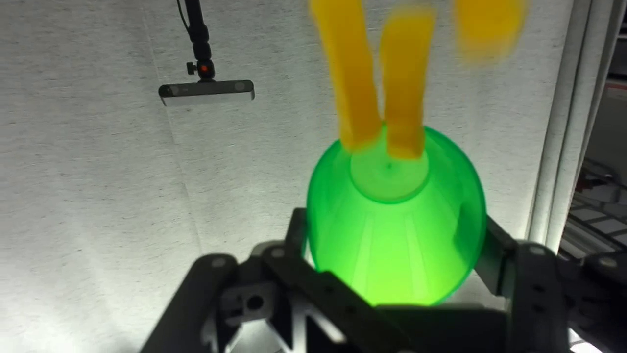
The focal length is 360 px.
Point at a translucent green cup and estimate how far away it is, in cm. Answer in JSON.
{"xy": [397, 209], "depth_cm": 15.2}
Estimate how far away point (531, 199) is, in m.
1.221
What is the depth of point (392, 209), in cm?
15.2
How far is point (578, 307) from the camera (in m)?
0.112
